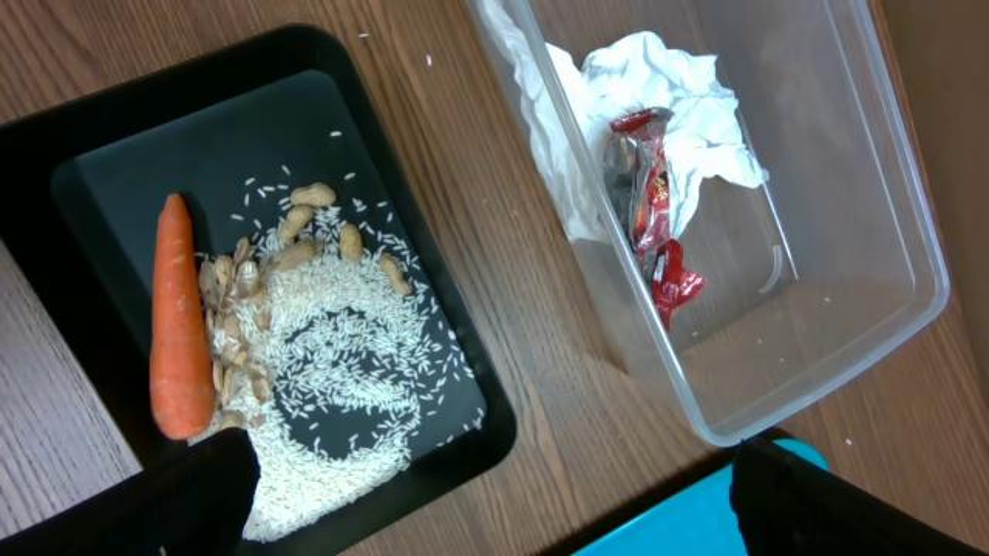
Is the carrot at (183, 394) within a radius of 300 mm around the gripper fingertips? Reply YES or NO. YES
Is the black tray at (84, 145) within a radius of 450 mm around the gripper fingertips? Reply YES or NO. YES
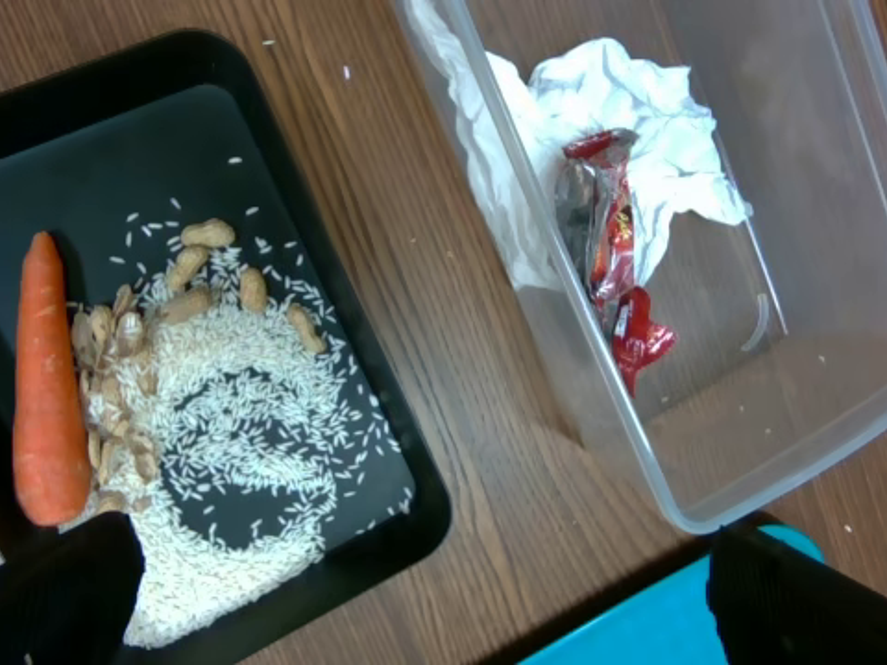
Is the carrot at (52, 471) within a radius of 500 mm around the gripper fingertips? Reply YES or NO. YES
